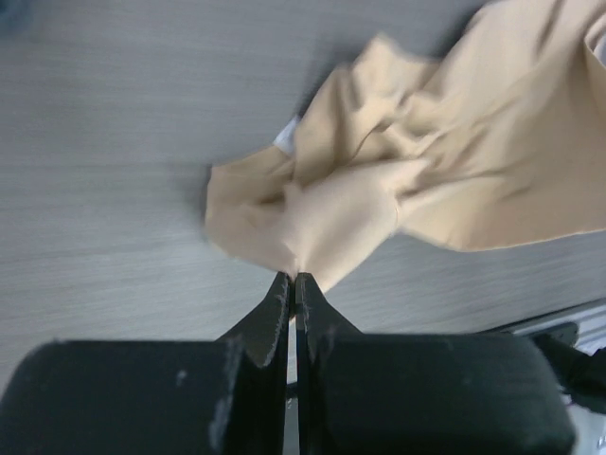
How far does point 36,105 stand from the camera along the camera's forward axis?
0.265m

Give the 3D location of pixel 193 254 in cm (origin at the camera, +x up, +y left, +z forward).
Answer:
(-2.2, 9.8, 33.1)

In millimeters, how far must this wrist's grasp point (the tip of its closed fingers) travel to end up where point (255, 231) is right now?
190

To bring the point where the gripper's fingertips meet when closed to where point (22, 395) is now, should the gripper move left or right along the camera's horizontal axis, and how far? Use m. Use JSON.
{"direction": "left", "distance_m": 0.020}

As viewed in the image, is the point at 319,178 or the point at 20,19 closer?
the point at 20,19

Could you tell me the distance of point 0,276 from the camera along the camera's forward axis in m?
0.272

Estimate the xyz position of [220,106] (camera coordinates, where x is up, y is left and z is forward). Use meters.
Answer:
(0.106, 0.072, 0.320)

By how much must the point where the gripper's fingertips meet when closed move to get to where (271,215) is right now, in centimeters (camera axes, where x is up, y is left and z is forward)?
(3.1, 2.6, 19.1)

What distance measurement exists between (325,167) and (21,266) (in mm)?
262

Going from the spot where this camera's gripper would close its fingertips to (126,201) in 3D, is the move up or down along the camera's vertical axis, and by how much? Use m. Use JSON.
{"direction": "up", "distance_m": 0.041}

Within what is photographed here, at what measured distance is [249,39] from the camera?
322mm

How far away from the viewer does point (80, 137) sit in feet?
0.917

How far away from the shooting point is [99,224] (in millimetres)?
295

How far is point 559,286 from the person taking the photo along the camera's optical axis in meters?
0.591

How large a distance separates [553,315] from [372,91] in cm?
51.2

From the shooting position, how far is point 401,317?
45.2 centimetres

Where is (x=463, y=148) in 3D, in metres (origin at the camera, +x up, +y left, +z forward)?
(0.096, -0.189, 0.439)

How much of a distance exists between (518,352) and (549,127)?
55.1 cm

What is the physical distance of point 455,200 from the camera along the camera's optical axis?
0.442 metres

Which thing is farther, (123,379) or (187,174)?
(187,174)

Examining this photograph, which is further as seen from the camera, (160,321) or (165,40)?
(160,321)

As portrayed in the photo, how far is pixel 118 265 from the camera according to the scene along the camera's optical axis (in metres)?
0.306

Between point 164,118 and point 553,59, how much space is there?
1.552ft

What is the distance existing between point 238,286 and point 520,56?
42.4cm

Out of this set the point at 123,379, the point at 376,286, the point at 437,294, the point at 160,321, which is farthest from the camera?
the point at 437,294

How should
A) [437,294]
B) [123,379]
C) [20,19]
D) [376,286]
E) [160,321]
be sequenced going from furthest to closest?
[437,294] > [376,286] > [160,321] > [20,19] > [123,379]

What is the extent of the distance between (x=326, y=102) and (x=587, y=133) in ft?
1.190
